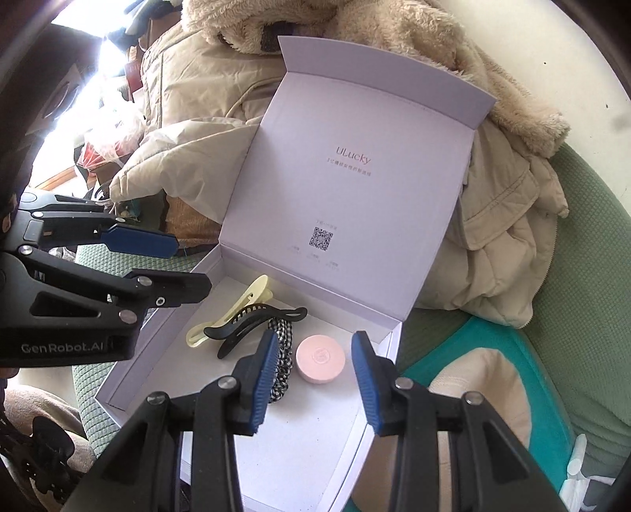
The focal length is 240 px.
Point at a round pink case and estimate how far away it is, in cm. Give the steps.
Position in the image: (320, 359)
Opposite edges: (301, 341), (337, 376)
Apparent size = √((337 − 301)² + (376 − 341)²) = 50 px
Real size ≈ 5.1 cm
Depth = focal length × real size ÷ apparent size = 240 × 5.1 ÷ 50 = 24.5 cm
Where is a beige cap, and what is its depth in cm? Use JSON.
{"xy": [501, 384], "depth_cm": 21.2}
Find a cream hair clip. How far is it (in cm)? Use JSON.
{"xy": [233, 310], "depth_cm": 25.1}
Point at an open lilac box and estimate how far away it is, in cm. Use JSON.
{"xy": [299, 452], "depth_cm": 18.5}
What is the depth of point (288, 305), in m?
0.290
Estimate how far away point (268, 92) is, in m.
0.233
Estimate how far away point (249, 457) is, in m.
0.174
